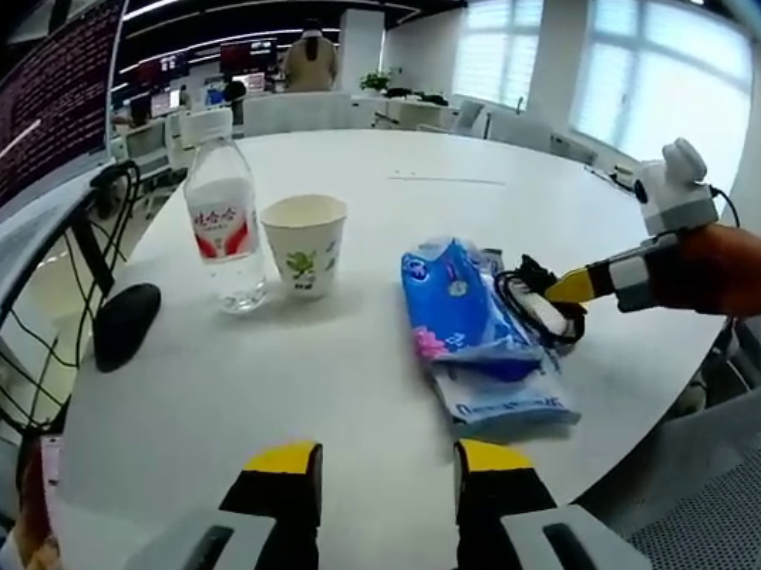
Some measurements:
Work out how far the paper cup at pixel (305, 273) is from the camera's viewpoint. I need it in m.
around 0.246 meters
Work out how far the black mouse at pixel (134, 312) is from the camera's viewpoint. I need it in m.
around 0.207 meters
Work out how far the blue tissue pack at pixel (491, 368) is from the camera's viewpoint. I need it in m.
around 0.211 meters
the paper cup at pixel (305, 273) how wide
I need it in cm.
around 5.7 centimeters
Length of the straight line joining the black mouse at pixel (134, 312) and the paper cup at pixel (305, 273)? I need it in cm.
around 17.5 centimeters
